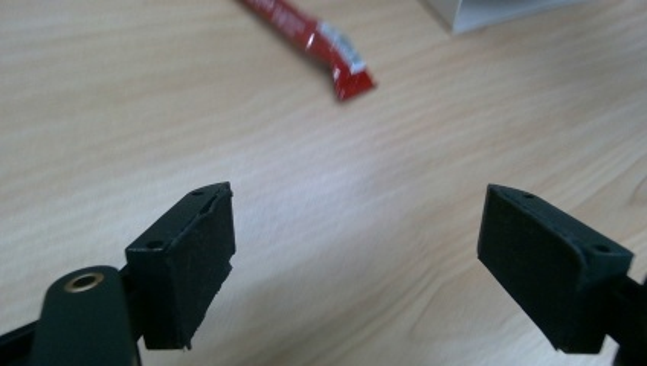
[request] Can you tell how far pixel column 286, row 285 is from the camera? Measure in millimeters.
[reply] Its depth is about 124 millimeters.
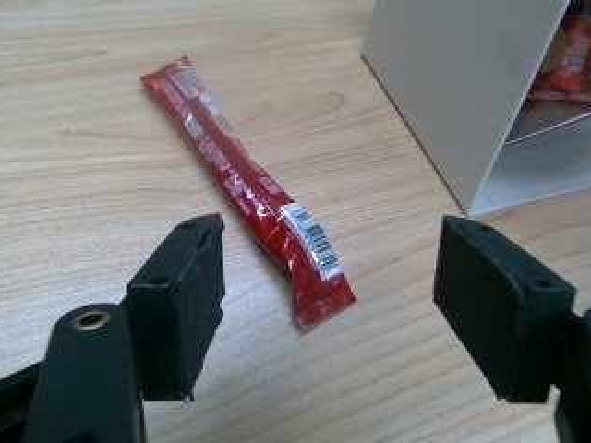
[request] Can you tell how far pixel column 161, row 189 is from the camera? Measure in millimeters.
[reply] Its depth is about 171 millimeters.
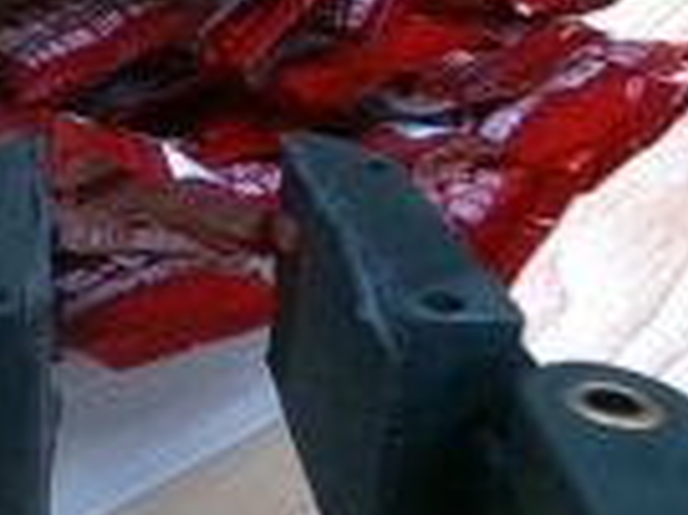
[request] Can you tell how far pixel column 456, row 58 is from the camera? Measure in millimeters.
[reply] Its depth is about 162 millimeters.
